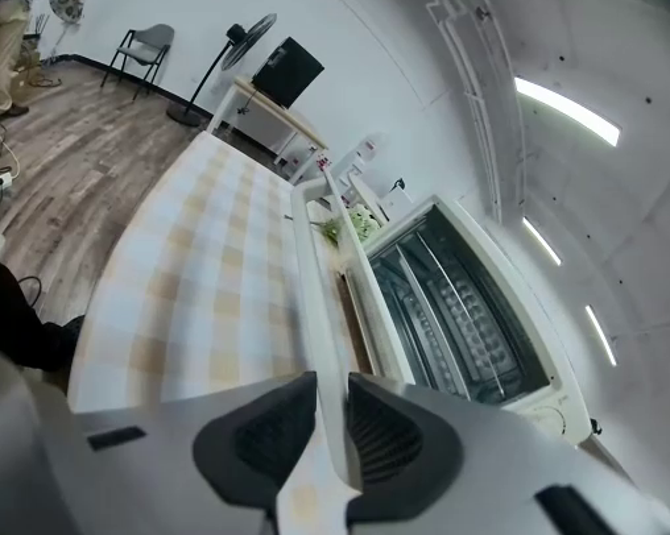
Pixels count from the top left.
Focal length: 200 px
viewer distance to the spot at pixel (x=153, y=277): 160 millimetres
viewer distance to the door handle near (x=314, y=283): 128 millimetres
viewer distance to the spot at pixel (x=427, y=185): 3694 millimetres
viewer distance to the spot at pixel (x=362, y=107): 2429 millimetres
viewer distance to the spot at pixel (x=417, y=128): 2792 millimetres
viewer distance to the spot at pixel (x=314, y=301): 123 millimetres
